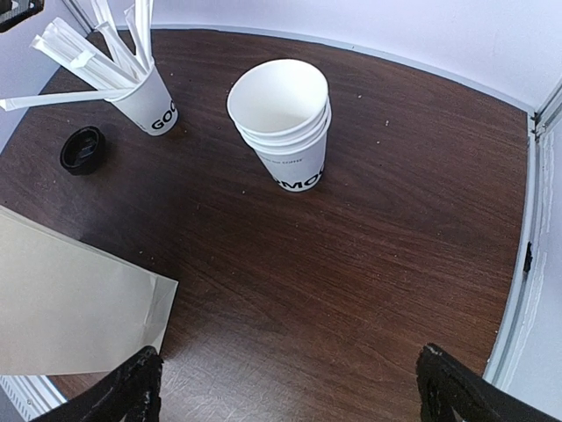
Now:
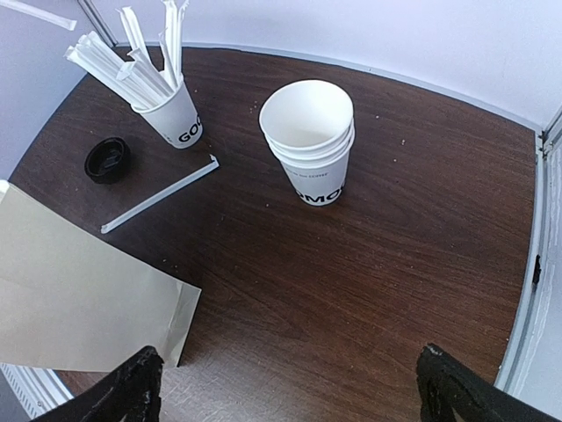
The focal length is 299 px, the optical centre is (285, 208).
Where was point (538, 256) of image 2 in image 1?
[530, 243]
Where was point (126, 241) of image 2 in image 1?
[102, 234]
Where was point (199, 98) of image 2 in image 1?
[175, 82]
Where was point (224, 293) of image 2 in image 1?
[201, 285]
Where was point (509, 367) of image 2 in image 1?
[498, 359]
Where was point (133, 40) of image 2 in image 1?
[104, 24]
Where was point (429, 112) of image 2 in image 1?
[415, 91]
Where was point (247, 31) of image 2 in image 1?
[224, 10]
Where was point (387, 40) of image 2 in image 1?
[371, 17]
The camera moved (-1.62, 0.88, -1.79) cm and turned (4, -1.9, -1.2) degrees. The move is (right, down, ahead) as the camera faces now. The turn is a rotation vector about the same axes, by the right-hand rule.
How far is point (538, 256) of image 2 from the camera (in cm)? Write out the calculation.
In image 1: (530, 243)
Lens distortion: too large to triangulate
Depth ≈ 29.7 cm
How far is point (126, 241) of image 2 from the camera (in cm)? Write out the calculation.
In image 1: (102, 234)
Lens distortion: too large to triangulate
Depth ≈ 41.0 cm
